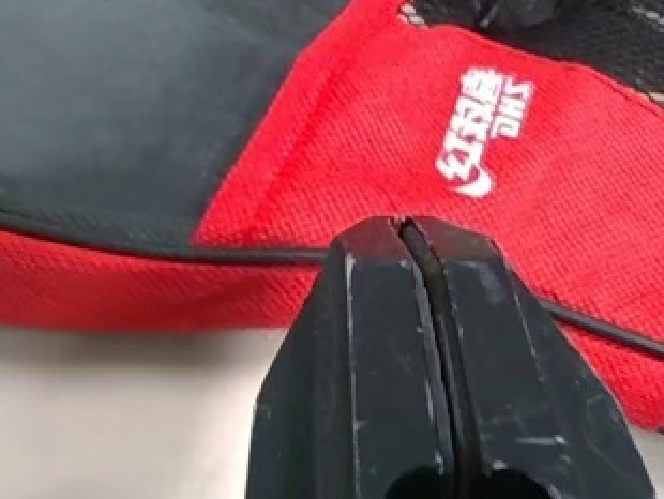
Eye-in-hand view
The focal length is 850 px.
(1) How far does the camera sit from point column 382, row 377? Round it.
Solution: About 7 cm
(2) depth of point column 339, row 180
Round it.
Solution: About 16 cm
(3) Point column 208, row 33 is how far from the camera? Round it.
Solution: About 17 cm
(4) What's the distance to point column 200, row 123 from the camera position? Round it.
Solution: About 16 cm
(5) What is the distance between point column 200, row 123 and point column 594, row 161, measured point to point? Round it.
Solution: About 8 cm
